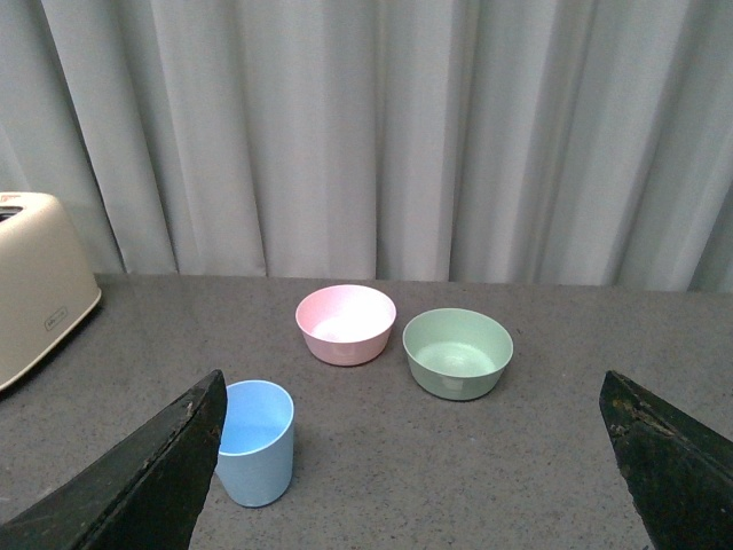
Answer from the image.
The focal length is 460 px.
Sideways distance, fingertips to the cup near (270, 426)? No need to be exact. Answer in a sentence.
Laterally, the cup near (270, 426) lies away from the gripper tips by 4 in left.
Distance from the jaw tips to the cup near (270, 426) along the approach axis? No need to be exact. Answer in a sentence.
The approach depth from the fingertips to the cup near (270, 426) is about 8 in.
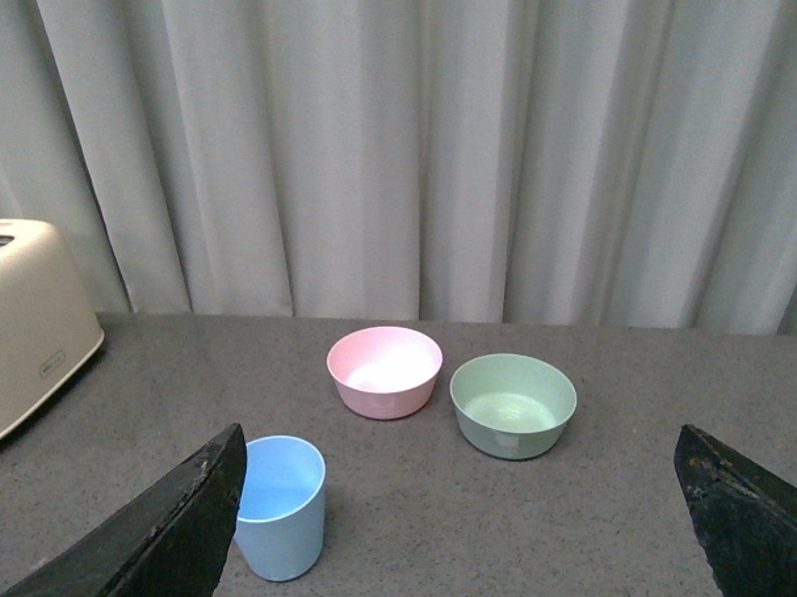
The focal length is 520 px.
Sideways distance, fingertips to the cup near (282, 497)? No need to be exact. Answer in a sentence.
Laterally, the cup near (282, 497) lies away from the gripper tips by 4 in left.
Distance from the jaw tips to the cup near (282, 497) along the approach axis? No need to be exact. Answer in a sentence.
The approach depth from the fingertips to the cup near (282, 497) is about 8 in.
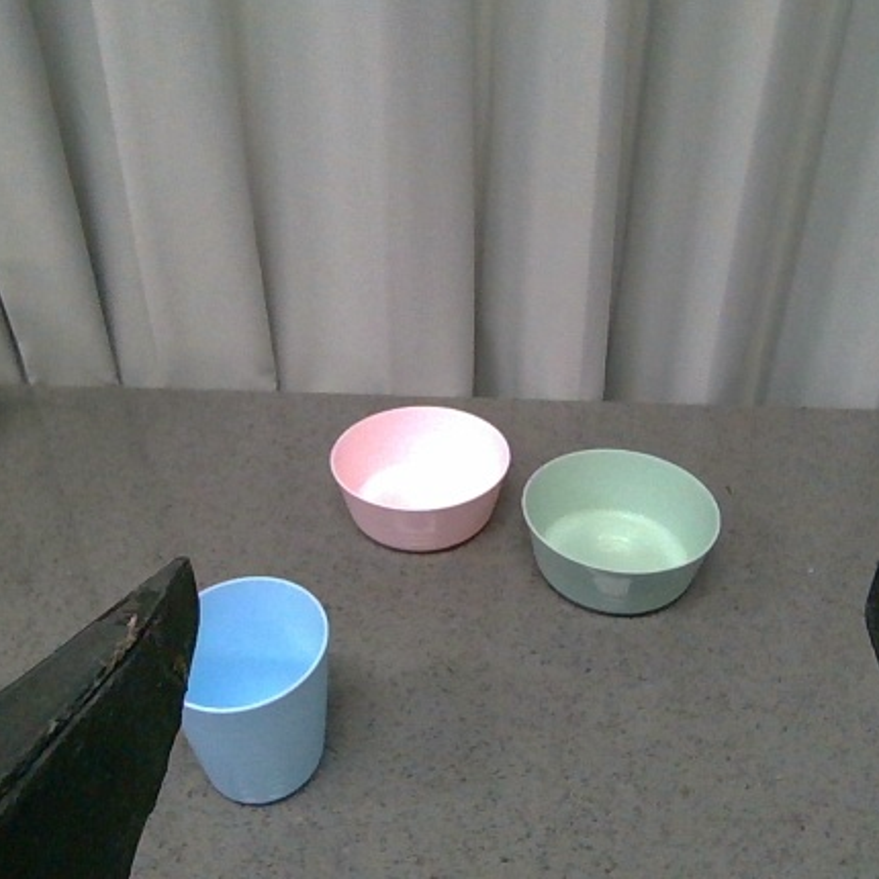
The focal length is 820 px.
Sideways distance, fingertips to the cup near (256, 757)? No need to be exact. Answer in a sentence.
Laterally, the cup near (256, 757) lies away from the gripper tips by 4 in left.
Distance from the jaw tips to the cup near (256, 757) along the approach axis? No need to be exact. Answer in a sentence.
The approach depth from the fingertips to the cup near (256, 757) is about 6 in.
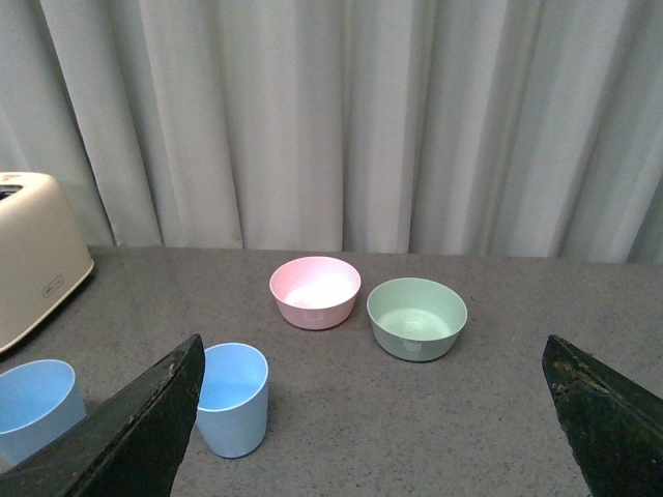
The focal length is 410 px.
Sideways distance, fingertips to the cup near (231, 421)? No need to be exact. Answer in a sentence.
Laterally, the cup near (231, 421) lies away from the gripper tips by 4 in left.
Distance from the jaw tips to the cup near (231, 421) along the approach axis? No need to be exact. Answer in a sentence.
The approach depth from the fingertips to the cup near (231, 421) is about 6 in.
